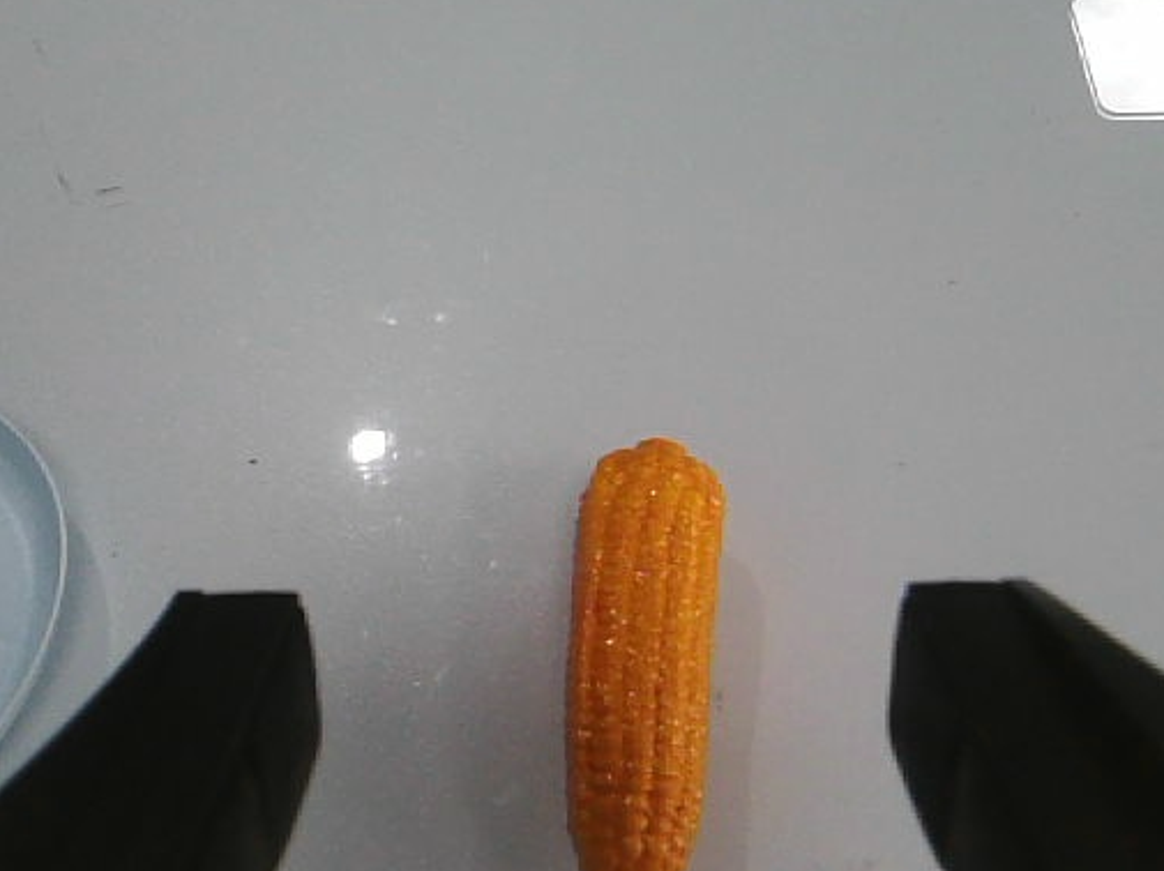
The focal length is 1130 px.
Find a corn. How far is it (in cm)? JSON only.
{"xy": [648, 535], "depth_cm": 34.0}
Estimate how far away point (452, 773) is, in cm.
34.7
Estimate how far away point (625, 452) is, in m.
0.361
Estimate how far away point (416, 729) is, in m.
0.356
